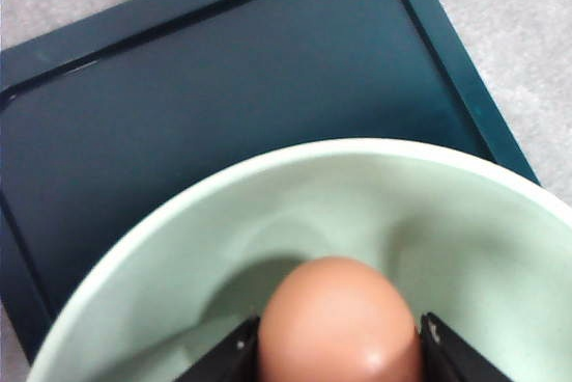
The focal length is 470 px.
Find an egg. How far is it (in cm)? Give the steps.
Position in the image: (342, 362)
Opposite edges: (257, 362), (422, 362)
Size in the image = 422 - 257 = 165 px
Real size ≈ 3.7 cm
Distance = focal length × real size / size in the image = 470 × 3.7 / 165 = 10.5 cm
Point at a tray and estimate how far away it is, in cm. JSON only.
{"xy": [222, 67], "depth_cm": 15.5}
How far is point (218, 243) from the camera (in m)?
0.12
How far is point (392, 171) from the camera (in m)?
0.11
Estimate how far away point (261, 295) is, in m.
0.14
